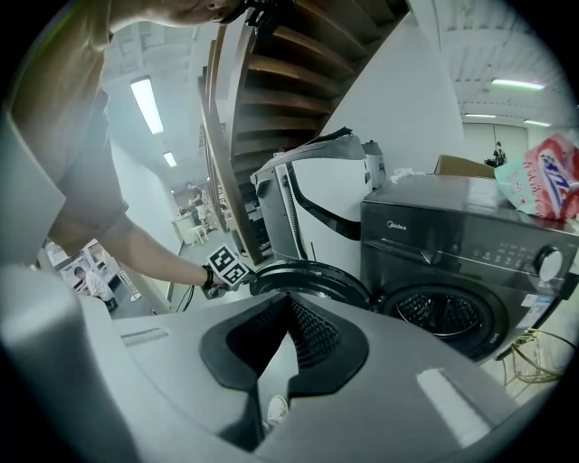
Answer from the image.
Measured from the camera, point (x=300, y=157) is 57.6 cm away.
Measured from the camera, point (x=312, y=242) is 71.3 cm away.
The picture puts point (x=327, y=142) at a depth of 54.4 cm.
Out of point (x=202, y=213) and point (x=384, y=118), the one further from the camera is point (x=202, y=213).
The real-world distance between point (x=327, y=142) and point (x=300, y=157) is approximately 14.1 cm.
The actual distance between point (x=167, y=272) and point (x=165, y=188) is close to 402.6 cm.
